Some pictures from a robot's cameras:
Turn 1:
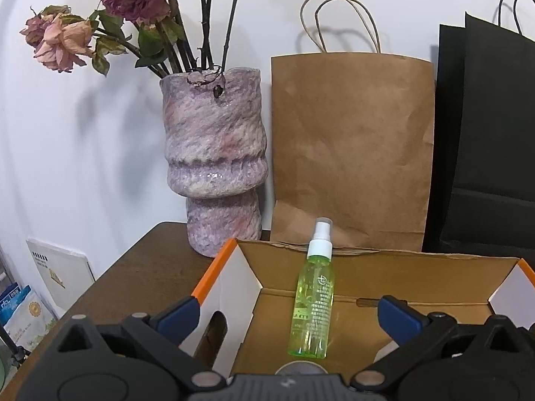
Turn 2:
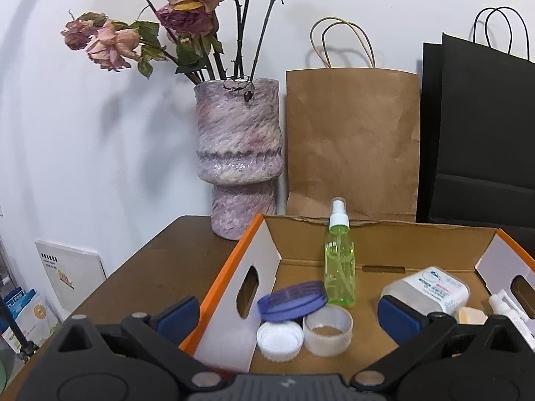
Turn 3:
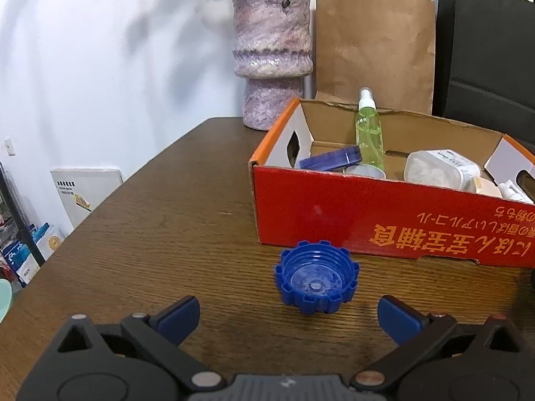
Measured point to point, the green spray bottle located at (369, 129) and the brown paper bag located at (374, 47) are 19.2 cm apart.
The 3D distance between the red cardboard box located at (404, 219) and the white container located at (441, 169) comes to 12.6 cm.
